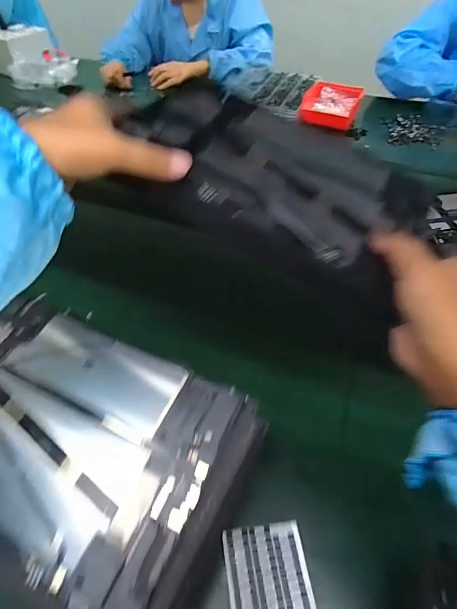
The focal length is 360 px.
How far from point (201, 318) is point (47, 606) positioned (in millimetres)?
286

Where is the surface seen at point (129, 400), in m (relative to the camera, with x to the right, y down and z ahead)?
(-0.072, 0.070, 0.262)

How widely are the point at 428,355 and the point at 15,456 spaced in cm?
26.6

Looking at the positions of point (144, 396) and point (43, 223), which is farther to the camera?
point (144, 396)

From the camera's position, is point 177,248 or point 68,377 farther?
point 177,248

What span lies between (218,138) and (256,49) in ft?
3.15

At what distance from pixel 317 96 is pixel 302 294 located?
0.74m

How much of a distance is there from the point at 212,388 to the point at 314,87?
2.970 ft

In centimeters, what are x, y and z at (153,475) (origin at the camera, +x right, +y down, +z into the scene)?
(-4.8, 11.0, 23.0)

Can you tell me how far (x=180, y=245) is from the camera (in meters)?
0.41

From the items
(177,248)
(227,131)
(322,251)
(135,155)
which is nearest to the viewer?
(135,155)

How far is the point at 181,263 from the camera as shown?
42.2 centimetres

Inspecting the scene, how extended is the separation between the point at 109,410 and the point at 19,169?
16.4cm

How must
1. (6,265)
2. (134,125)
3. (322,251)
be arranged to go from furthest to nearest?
(134,125)
(322,251)
(6,265)

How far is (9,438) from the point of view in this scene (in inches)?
9.57

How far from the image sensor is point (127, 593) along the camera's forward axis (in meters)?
0.20

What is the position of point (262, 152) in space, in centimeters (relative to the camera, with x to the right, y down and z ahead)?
(2.7, -12.2, 28.8)

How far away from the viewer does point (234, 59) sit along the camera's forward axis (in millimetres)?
1025

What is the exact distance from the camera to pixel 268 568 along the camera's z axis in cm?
31.9

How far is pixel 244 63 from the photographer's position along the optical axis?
40.42 inches

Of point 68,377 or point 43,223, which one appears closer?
point 43,223

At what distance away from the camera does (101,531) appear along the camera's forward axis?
0.21 metres

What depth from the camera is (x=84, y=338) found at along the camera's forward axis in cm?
29.3
